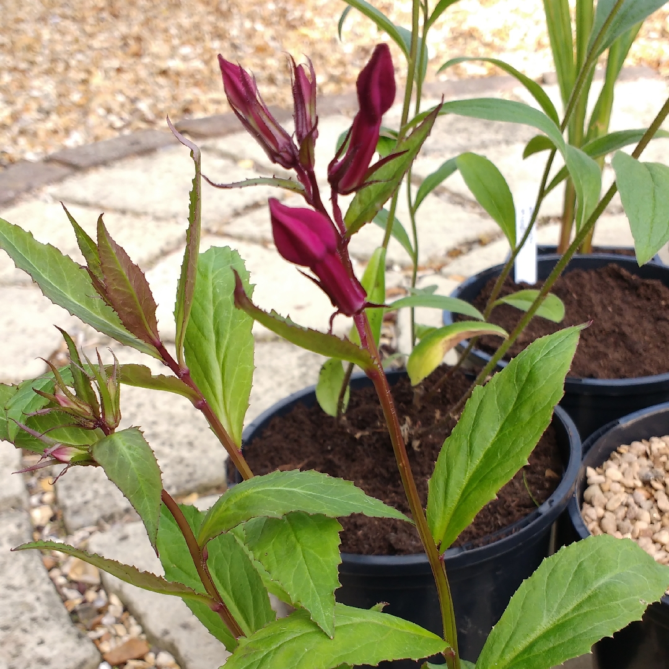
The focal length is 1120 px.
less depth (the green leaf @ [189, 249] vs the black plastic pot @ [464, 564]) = The green leaf.
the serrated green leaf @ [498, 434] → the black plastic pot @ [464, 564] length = 10.9 cm.
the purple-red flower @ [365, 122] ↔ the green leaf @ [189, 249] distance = 7.2 cm.
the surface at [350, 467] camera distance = 59.7 cm.
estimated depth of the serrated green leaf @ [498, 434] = 43.0 cm.
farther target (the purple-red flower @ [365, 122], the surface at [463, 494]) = The surface at [463, 494].
